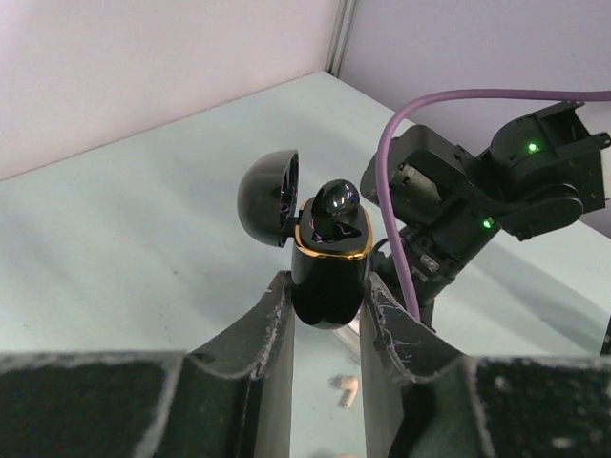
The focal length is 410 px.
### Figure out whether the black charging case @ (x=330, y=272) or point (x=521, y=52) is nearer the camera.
It looks like the black charging case @ (x=330, y=272) is nearer.

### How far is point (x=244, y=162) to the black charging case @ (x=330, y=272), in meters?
They're about 0.554 m apart.

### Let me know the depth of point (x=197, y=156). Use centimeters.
64.1 cm or so.

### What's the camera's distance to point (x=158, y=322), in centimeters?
Roughly 44.1 cm.

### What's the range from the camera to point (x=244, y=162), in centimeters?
It's 64.7 cm away.

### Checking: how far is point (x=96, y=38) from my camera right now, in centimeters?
Its depth is about 53.4 cm.

